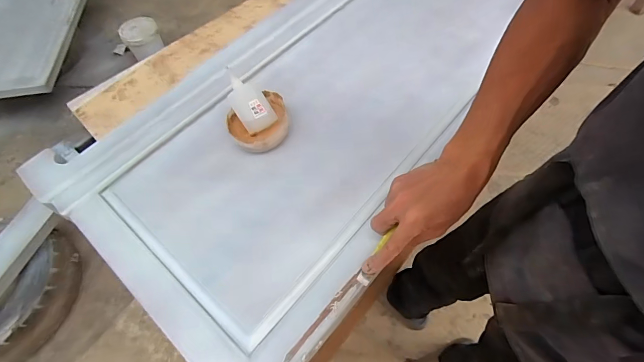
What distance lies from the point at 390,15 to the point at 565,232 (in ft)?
1.75

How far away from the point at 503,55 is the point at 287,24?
1.455ft

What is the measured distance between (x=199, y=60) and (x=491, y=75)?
0.58 m

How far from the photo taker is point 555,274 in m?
0.35

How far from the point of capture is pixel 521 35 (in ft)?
1.20

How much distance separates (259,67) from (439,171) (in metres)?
0.40

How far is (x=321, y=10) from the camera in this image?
2.335 feet

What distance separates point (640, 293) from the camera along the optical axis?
254 millimetres

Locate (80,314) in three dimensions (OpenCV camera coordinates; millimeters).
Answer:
(-835, 462, 1208)

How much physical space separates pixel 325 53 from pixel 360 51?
6.5cm

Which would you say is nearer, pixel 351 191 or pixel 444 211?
pixel 444 211

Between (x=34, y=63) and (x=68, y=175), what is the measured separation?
4.761 ft

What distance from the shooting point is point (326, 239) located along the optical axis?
46.3 cm

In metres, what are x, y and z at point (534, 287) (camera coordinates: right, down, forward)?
(0.240, 0.121, 0.395)

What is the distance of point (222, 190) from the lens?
1.681 ft

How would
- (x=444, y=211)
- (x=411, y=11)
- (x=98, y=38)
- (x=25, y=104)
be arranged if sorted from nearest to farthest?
(x=444, y=211), (x=411, y=11), (x=25, y=104), (x=98, y=38)

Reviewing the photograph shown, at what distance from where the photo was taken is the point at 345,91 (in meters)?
0.59

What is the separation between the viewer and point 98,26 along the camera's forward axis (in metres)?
1.98

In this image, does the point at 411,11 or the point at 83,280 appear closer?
the point at 411,11

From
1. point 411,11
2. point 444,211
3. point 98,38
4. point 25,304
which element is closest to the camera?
point 444,211

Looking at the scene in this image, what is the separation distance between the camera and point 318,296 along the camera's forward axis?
420 millimetres

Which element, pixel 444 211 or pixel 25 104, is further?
pixel 25 104

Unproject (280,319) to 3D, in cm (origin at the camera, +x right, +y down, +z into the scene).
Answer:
(-4.9, 16.4, 41.4)
